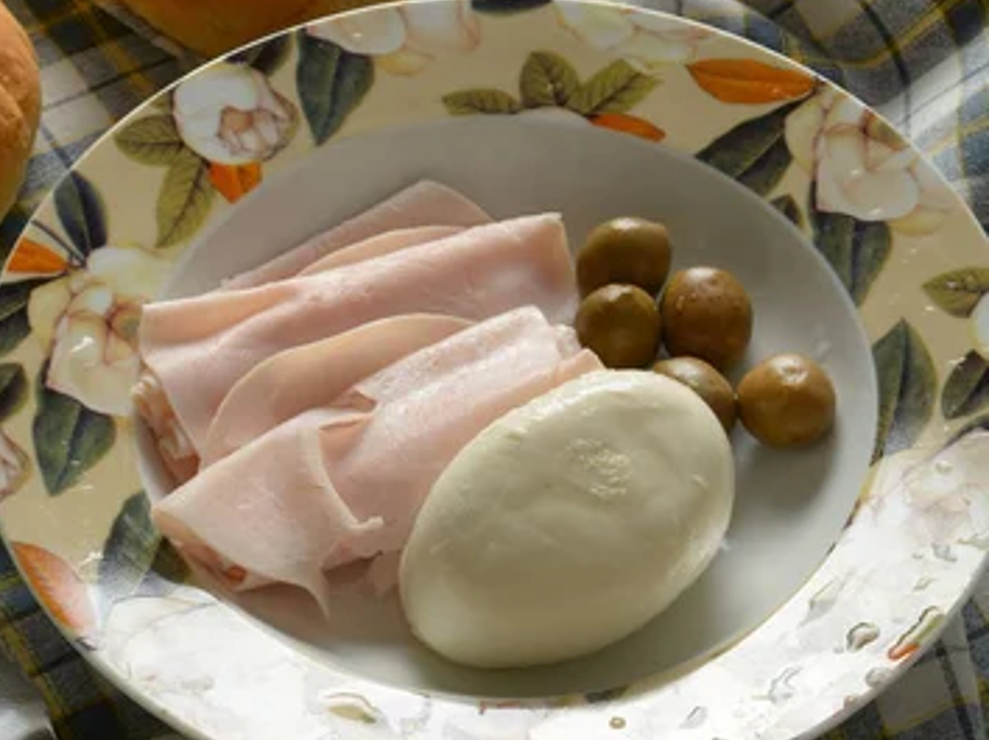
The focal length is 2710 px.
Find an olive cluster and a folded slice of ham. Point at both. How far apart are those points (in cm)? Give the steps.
Olive cluster: pixel (694, 333), depth ≈ 56.9 cm
Folded slice of ham: pixel (361, 459), depth ≈ 53.7 cm
Offset in the image plane ≈ 7.3 cm
Depth offset = 56.9 - 53.7 = 3.2 cm
Straight-line distance = √(offset in the image plane² + depth offset²) = √(7.3² + 3.2²) = 8.0 cm
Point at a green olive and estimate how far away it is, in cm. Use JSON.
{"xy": [708, 316], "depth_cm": 56.7}
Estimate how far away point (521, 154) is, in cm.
59.7
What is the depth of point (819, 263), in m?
0.573
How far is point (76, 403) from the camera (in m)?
0.549
